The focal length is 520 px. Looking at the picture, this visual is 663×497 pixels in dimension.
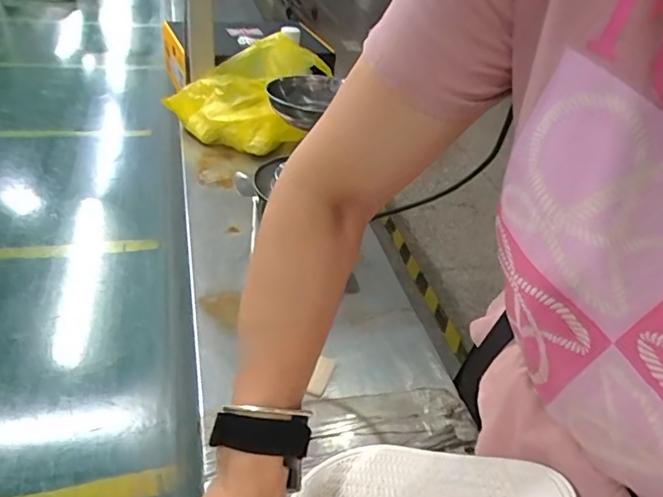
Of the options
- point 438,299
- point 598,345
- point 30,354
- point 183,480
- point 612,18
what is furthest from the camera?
point 438,299

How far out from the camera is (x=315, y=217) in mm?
350

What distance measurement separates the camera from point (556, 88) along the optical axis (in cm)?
23.5

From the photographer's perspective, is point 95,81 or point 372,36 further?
point 95,81

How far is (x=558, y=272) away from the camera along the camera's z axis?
26.6cm

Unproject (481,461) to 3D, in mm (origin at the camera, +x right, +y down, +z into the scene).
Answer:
(106, 151, 370)

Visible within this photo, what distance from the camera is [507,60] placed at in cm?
26.9

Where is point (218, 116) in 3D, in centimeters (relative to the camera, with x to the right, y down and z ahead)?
(-21.0, -24.5, 96.9)

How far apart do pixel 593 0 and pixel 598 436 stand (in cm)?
21.8

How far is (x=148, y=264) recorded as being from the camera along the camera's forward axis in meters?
0.733

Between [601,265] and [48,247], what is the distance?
0.699 metres

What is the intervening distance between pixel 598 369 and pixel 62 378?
52.8 centimetres

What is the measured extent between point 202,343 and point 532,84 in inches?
17.22

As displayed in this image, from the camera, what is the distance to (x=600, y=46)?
0.217m

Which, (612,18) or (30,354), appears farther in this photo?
(30,354)

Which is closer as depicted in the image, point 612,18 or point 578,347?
point 612,18

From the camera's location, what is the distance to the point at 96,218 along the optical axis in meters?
0.795

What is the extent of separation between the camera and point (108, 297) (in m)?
0.647

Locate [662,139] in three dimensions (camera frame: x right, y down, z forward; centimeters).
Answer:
(13.6, -4.5, 21.6)

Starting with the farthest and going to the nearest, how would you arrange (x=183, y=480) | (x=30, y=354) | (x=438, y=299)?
1. (x=438, y=299)
2. (x=30, y=354)
3. (x=183, y=480)

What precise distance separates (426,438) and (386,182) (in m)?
0.286

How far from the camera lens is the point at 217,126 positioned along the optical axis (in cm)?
95.0

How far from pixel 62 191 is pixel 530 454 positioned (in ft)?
2.582
